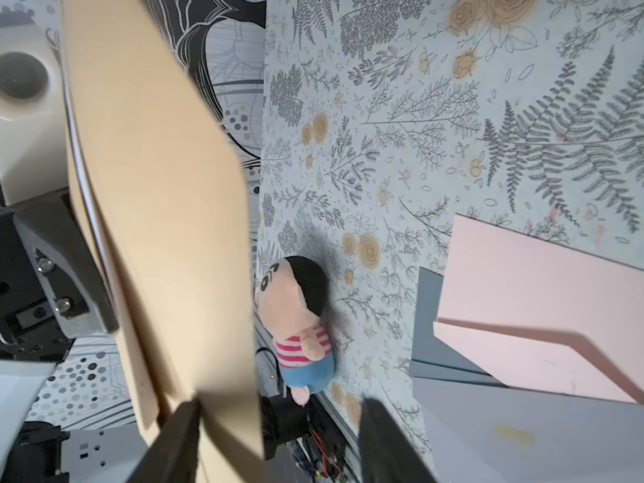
point (503,351) depth: 31.7 centimetres
point (581,129) camera distance: 25.7 centimetres
closer: point (243,23) or point (638,474): point (638,474)
estimated depth of point (533,459): 29.5 centimetres
depth order point (607,321) vs point (468,263) - farther: point (468,263)
